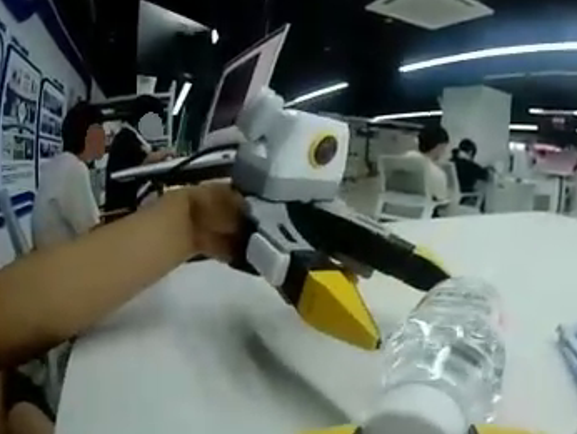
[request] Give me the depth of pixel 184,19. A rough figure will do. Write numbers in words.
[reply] One hundred forty-six centimetres.
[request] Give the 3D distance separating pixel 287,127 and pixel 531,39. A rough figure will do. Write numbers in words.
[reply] Four hundred forty centimetres.
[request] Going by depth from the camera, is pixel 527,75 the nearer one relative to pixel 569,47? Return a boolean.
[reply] False
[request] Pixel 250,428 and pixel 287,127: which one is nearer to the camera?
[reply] Pixel 250,428.
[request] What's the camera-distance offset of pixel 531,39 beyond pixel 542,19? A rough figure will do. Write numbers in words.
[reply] Fifty centimetres.
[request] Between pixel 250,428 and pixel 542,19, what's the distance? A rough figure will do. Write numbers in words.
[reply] Four hundred nine centimetres.
